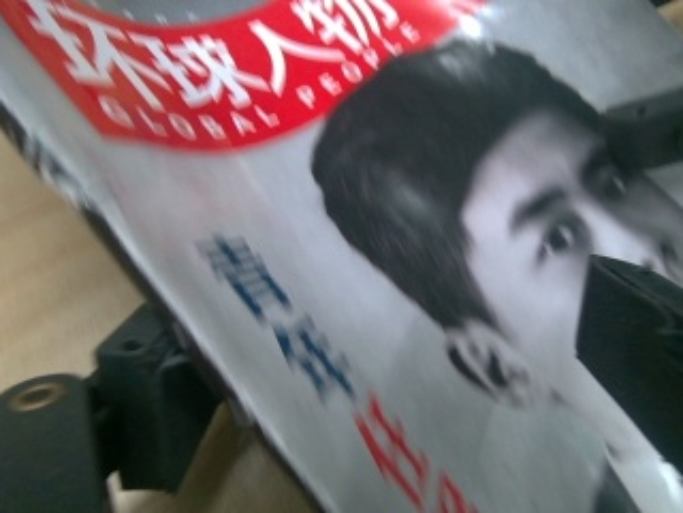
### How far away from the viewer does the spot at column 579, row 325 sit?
8.9 cm

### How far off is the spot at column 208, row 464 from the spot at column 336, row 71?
10.8 cm

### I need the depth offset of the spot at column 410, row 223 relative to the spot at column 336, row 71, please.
-2.4 cm

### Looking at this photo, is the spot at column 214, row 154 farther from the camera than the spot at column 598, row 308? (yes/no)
yes

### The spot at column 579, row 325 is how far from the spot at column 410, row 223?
4.3 cm

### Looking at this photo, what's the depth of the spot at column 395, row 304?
10.0 cm

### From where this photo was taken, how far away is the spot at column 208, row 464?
10.1 cm

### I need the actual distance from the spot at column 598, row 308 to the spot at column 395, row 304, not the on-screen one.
3.9 cm

